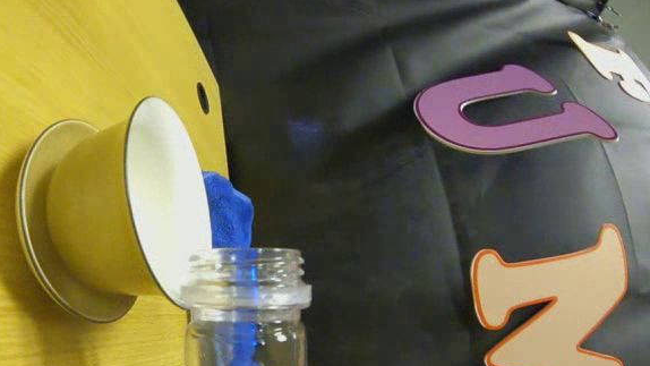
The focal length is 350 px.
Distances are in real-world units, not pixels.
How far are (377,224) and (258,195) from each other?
0.20 m

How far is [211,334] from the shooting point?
0.08m

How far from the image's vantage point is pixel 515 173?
0.56 m

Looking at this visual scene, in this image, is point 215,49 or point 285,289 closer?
point 285,289

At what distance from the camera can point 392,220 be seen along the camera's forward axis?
53.4 cm

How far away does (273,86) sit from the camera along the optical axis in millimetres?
615

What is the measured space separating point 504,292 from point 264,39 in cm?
63.8

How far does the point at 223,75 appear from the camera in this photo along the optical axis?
0.61 metres

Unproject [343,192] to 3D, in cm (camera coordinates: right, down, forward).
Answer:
(3.0, 1.6, 56.2)

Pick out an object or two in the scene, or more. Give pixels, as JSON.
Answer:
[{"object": "cup", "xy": [126, 204]}]

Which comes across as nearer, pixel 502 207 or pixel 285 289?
pixel 285 289

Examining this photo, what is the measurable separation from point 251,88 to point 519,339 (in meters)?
0.67

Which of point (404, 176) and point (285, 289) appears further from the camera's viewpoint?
point (404, 176)

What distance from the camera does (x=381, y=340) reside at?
1.455 feet

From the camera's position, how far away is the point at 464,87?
595mm

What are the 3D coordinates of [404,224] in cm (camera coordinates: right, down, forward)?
(12.6, 6.8, 52.9)

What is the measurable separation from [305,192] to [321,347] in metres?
0.28

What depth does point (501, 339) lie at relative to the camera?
43.4cm
